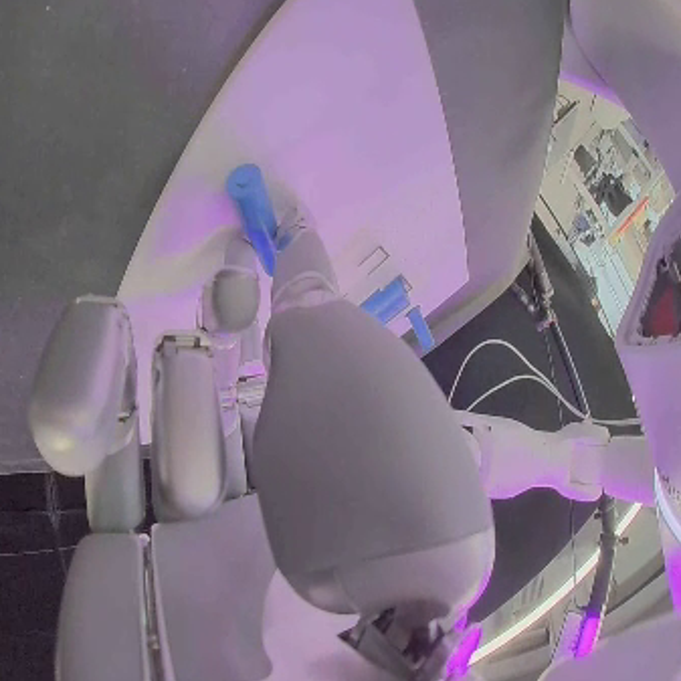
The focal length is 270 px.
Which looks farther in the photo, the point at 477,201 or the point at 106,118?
the point at 477,201

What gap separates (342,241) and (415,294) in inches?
6.41

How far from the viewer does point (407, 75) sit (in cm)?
9.6

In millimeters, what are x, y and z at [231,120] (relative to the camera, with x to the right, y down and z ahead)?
(-35, -60, 76)

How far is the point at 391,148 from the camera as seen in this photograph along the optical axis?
0.124 meters

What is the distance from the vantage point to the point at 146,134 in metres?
0.064

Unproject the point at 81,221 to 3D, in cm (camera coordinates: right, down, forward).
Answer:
(-9.6, -3.7, 6.8)

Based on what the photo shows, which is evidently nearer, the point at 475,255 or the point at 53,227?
the point at 53,227

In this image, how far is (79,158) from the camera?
5.4 cm

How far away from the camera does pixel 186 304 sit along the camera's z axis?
13.3 cm

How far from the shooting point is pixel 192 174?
0.271ft

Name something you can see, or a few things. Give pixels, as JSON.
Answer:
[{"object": "small blue peg", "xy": [251, 209]}]

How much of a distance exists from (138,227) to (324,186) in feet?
0.279

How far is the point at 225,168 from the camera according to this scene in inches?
3.48

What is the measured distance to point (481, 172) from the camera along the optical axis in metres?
0.187

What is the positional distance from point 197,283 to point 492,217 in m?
0.287

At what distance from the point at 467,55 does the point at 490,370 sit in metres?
0.737
